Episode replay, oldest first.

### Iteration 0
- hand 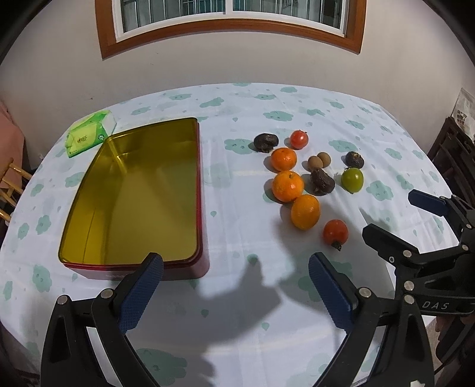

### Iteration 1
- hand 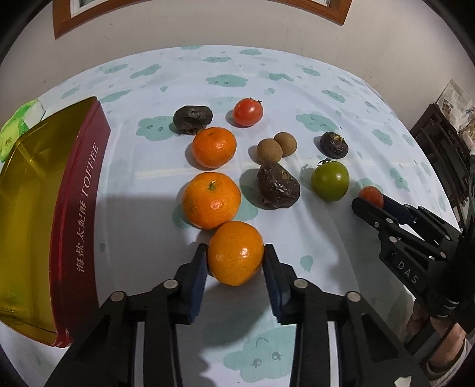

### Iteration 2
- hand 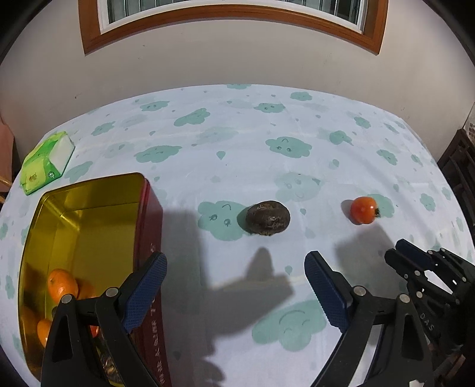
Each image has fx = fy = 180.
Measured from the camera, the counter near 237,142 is 252 mm away.
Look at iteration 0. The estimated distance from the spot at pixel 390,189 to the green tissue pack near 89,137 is 638 mm.
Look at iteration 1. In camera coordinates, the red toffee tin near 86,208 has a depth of 113 mm.
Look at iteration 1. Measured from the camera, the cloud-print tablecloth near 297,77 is 306 mm away.
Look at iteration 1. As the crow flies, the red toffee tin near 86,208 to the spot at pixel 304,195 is 193 mm.
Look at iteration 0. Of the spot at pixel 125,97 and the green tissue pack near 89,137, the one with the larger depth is the spot at pixel 125,97.
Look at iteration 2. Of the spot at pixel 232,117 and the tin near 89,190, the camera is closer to the tin near 89,190.
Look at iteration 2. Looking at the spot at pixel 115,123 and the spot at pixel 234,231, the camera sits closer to the spot at pixel 234,231.
